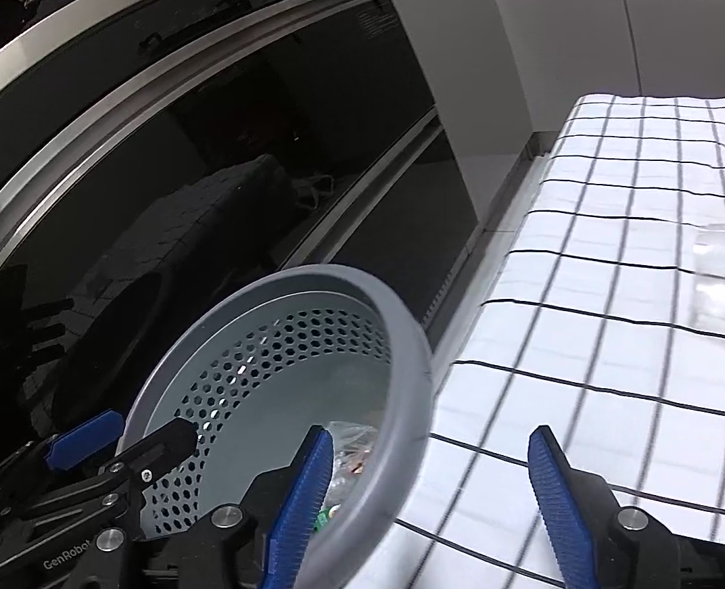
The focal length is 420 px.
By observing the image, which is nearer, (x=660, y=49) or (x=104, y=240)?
(x=104, y=240)

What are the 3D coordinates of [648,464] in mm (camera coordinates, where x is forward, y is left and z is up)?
(135, -120, -71)

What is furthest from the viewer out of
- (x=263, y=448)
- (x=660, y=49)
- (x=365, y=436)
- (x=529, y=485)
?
(x=660, y=49)

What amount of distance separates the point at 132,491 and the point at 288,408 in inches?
11.40

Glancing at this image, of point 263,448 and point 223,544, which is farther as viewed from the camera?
point 263,448

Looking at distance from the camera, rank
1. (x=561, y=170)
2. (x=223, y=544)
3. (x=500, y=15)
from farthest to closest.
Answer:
(x=500, y=15)
(x=561, y=170)
(x=223, y=544)

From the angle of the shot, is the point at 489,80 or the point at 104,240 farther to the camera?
the point at 489,80

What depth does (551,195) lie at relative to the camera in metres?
0.300

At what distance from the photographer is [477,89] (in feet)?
2.800

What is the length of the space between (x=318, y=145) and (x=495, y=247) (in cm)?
56.9

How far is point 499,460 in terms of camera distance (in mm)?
173

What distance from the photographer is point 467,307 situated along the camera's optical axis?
854mm

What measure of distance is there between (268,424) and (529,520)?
31.2cm

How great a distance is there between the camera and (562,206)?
0.930 ft

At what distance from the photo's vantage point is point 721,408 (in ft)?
0.432

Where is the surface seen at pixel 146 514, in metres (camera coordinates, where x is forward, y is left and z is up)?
(0.258, 0.175, -0.160)

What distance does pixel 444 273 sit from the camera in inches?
32.23

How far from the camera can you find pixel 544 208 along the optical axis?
11.40 inches

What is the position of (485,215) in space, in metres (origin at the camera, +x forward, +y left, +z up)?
(0.938, -0.283, 0.190)

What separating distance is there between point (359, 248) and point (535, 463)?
53.2 centimetres

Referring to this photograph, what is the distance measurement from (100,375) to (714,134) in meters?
0.642

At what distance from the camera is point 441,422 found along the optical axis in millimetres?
202

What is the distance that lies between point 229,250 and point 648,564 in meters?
0.466
